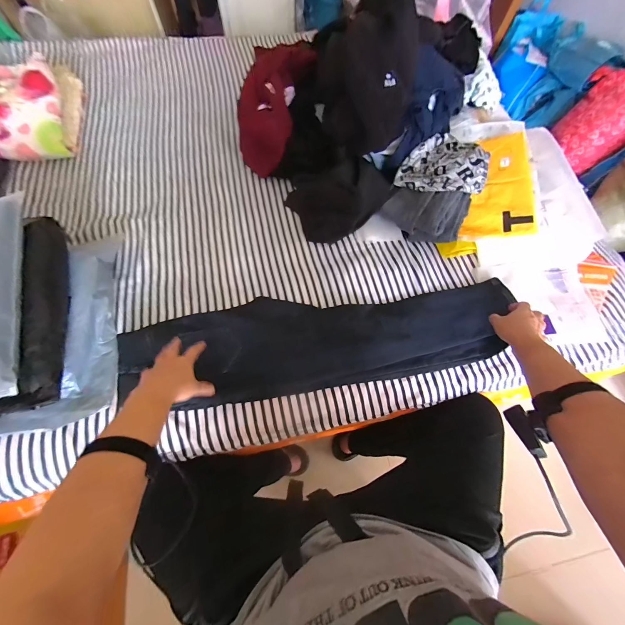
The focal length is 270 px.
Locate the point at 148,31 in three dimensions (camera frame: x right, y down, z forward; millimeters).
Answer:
(-866, -1480, 1410)

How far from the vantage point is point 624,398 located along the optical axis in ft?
3.81

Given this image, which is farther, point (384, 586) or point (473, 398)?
point (473, 398)

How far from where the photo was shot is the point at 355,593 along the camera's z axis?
0.820 ft

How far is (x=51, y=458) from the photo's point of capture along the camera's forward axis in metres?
0.52

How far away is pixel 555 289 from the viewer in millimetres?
676

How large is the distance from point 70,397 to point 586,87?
2217 millimetres

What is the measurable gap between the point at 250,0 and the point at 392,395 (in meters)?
1.99

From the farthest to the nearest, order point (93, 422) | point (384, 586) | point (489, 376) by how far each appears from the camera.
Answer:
point (489, 376), point (93, 422), point (384, 586)

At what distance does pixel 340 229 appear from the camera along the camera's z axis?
0.77 m

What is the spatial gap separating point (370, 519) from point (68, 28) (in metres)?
2.08

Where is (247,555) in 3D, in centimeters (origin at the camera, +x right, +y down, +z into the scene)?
(-13.8, 51.5, 56.6)

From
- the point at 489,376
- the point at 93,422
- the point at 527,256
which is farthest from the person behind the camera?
the point at 527,256

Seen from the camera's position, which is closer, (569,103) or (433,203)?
(433,203)

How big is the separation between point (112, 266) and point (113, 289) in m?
0.08

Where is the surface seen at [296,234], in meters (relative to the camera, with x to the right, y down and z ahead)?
(-0.047, -0.224, 0.765)

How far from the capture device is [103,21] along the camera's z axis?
1345 mm

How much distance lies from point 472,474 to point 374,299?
1.389ft

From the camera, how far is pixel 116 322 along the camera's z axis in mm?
641

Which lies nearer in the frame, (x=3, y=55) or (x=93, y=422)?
(x=93, y=422)

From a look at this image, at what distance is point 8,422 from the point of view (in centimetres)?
50.4

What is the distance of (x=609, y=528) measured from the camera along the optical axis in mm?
264

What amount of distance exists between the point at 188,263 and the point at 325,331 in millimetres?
424
